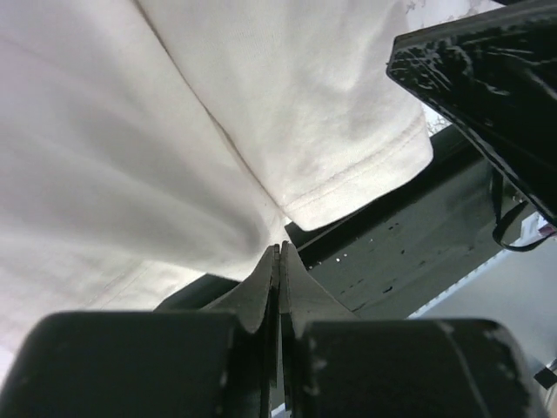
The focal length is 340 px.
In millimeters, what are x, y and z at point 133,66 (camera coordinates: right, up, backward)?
(-54, 52, -121)

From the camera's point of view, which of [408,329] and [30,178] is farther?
[30,178]

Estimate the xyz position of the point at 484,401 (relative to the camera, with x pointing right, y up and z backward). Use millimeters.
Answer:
(17, -17, -29)

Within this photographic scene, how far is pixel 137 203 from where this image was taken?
14.2 centimetres

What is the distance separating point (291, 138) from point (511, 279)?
0.311 meters

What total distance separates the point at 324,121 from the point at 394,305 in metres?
0.175

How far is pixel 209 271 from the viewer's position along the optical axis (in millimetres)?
158

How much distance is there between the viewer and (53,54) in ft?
0.360

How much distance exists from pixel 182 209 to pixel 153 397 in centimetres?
12.5

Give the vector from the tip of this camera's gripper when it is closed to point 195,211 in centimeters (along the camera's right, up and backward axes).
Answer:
(-3.7, 1.8, -0.2)

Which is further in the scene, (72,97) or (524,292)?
(524,292)

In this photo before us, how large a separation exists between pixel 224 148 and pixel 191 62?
0.037 metres

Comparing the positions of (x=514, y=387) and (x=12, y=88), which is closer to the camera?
(x=514, y=387)

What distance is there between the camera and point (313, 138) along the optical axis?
16.0cm

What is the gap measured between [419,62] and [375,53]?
0.211 feet

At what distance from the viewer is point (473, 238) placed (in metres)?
0.271

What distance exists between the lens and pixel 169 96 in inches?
5.17

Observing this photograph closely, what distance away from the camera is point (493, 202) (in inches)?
10.26

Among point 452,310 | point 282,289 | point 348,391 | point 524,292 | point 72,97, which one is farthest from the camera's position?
point 524,292

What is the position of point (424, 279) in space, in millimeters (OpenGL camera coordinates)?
(112, -55, -271)

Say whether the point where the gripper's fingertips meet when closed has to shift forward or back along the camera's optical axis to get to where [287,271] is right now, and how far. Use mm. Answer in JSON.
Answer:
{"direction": "back", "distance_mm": 41}

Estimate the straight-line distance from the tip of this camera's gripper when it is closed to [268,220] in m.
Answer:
0.024

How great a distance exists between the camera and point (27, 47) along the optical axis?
0.345 ft

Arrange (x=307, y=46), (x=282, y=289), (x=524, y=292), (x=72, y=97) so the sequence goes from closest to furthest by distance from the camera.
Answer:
(x=282, y=289), (x=72, y=97), (x=307, y=46), (x=524, y=292)

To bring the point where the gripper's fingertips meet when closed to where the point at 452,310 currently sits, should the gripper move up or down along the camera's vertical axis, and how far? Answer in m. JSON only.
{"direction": "down", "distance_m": 0.076}

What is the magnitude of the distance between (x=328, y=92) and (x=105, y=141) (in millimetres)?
97

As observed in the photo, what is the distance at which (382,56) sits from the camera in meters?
0.158
